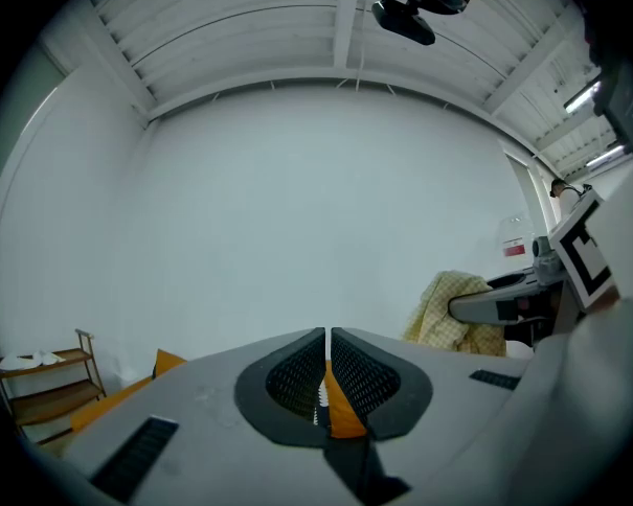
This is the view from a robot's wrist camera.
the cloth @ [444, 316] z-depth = 172mm.
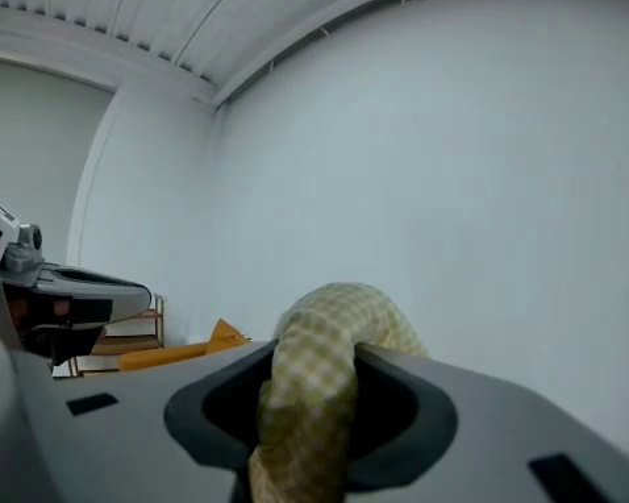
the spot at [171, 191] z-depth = 1396mm.
